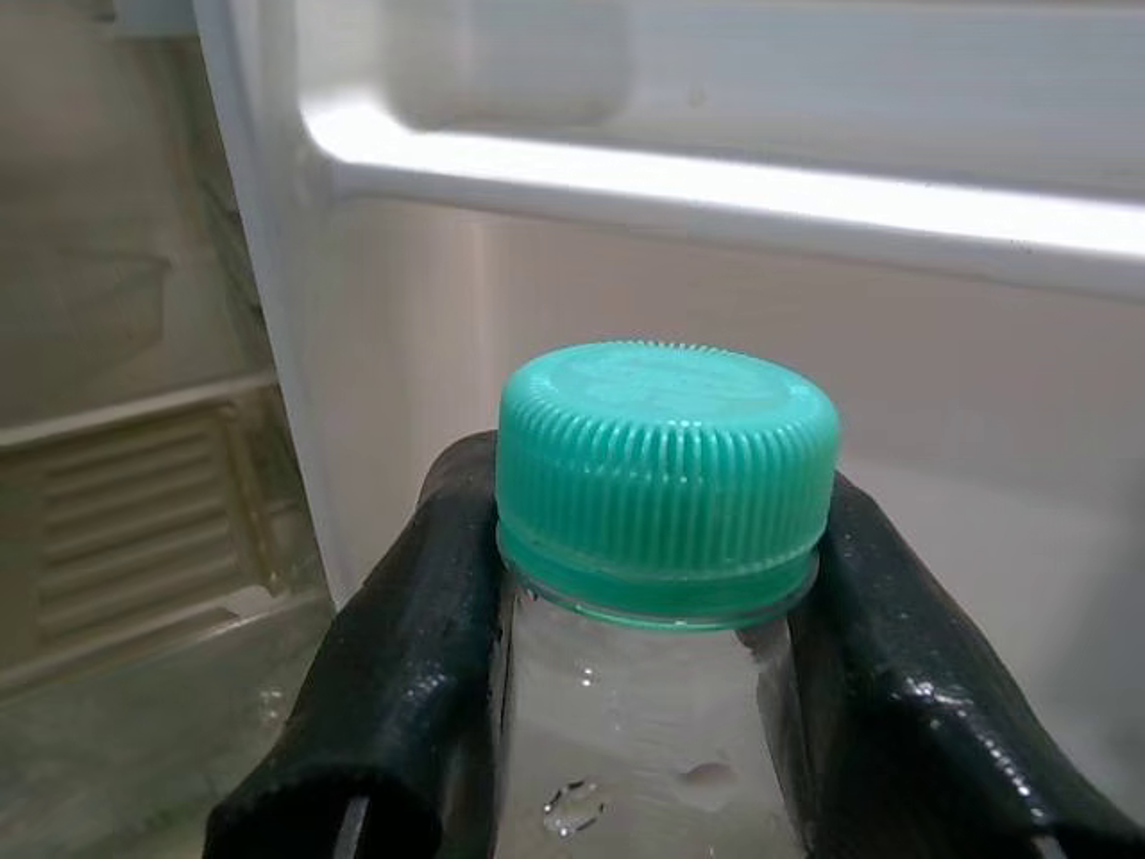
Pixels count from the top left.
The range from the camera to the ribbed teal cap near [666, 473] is 5.8 centimetres.
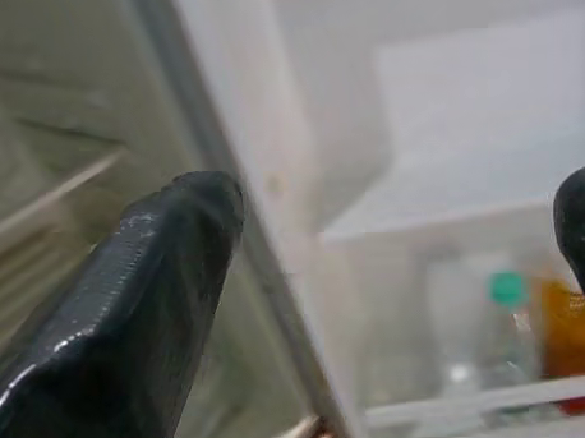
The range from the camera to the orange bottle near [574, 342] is 49.7 centimetres.
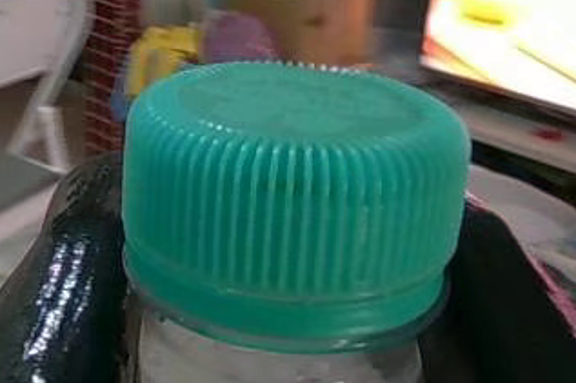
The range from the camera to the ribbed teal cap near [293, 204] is 6.0 centimetres.
